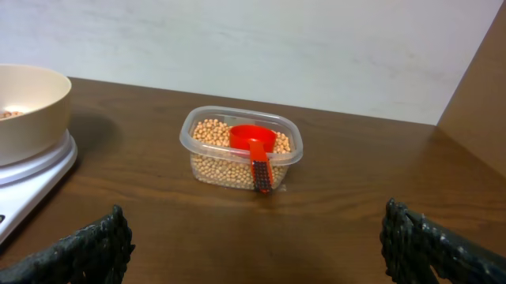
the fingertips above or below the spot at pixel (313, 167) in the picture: below
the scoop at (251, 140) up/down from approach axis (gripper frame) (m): down by 0.063
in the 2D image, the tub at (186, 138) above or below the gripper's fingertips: above
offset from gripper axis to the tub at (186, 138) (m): left by 0.077 / down by 0.054
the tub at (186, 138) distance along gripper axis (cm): 20.8
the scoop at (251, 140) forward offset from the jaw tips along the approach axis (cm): 22.1
